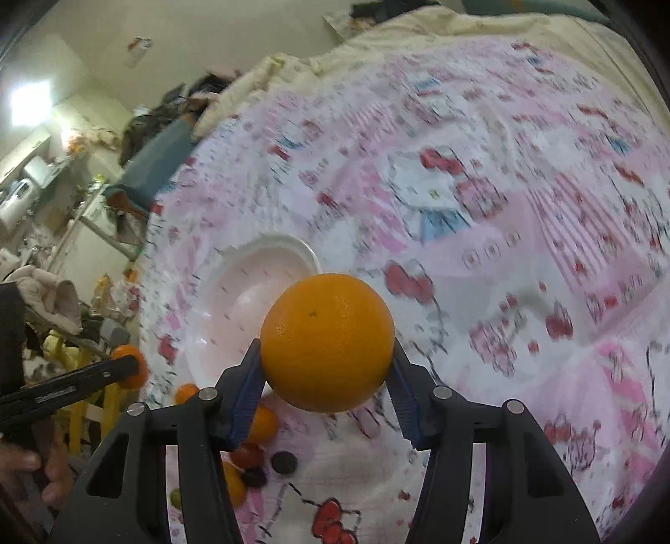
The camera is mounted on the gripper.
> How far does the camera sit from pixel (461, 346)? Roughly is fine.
18 cm
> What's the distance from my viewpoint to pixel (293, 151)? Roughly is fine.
44 cm
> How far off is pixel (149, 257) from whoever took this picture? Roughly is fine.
44 cm
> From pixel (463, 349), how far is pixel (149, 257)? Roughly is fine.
56 cm
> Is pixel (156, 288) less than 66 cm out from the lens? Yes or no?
Yes
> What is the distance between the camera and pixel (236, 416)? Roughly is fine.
6 cm
